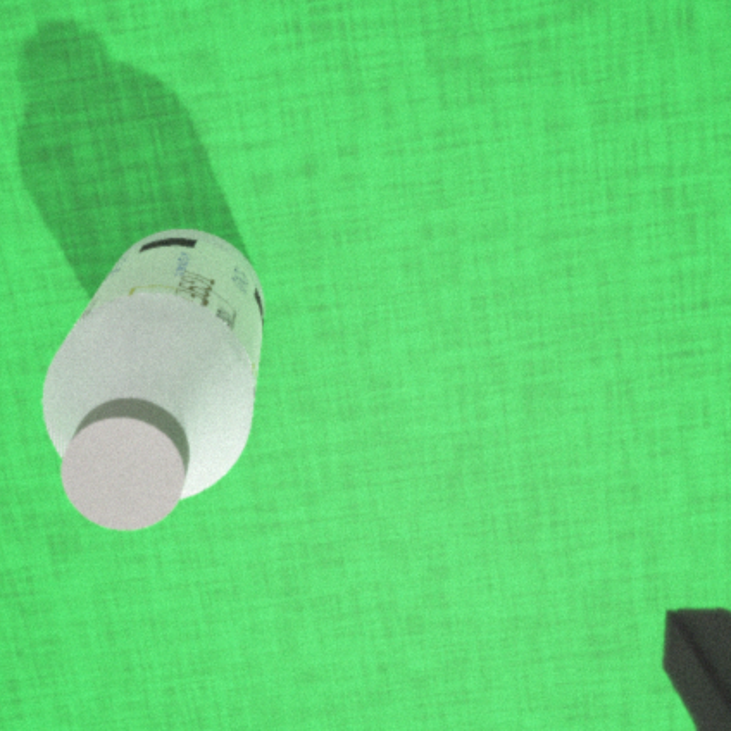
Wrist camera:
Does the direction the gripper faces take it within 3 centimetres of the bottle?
no
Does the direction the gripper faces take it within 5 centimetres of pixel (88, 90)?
no
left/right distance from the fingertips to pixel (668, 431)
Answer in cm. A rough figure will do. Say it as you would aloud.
fourteen centimetres right
